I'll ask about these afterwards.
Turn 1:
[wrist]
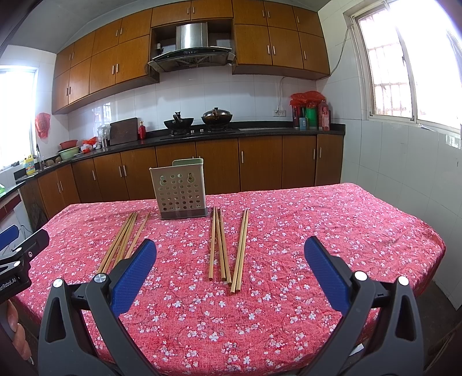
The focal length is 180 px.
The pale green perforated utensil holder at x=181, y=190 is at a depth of 0.4 m.
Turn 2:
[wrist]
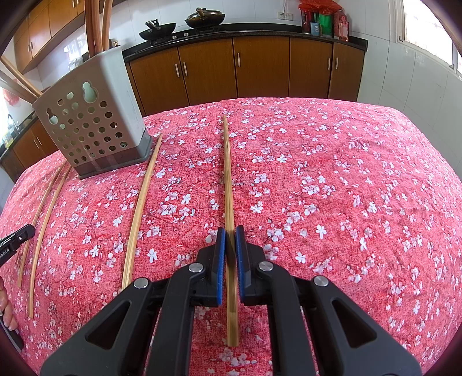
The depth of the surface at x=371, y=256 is 0.1 m.
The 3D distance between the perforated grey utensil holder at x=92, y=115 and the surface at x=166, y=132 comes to 0.1 m.
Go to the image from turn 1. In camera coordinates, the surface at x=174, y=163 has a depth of 0.5 m.
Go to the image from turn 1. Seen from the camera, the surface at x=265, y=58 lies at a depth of 1.5 m.
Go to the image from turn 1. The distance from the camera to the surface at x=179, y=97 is 1.9 m.
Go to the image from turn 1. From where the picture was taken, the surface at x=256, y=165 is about 1.7 m away.
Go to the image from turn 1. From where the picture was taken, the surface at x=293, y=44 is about 1.4 m away.
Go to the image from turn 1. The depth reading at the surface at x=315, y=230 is 0.4 m.
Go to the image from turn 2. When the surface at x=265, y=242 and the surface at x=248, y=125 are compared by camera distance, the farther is the surface at x=248, y=125.
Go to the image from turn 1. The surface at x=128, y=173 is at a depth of 1.6 m.
